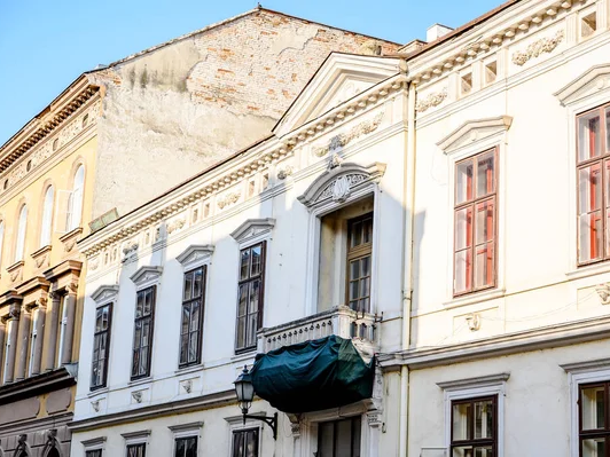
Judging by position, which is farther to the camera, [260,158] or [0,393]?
[0,393]

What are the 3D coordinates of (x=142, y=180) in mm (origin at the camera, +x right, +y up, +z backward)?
(-4047, 1201, -29029)

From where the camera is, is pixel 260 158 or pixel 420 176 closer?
pixel 420 176

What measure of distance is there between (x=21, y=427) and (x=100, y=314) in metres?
5.54

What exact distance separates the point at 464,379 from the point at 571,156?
3.26 m

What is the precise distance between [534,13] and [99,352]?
1509 centimetres

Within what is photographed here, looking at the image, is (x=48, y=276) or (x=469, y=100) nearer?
(x=469, y=100)

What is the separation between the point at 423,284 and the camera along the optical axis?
16.5 m

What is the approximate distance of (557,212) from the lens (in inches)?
560

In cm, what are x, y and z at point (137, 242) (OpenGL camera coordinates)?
(-372, -30, -2578)

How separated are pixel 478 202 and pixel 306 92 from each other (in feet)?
16.4

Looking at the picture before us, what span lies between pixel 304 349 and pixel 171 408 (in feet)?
20.1

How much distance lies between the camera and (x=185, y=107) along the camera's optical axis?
29819mm

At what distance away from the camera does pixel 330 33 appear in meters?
31.4

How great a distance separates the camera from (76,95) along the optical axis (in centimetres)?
3004

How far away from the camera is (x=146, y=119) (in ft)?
96.4

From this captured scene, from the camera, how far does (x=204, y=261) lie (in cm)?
2280

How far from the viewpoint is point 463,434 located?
15166 millimetres

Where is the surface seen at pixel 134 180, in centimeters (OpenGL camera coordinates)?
(-423, 120, -2894)

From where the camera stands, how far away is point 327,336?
17.0m

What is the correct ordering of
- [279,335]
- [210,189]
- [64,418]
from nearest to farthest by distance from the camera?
[279,335] → [210,189] → [64,418]

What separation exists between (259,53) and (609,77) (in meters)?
17.9

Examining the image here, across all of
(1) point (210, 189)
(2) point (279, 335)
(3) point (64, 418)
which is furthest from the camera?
(3) point (64, 418)
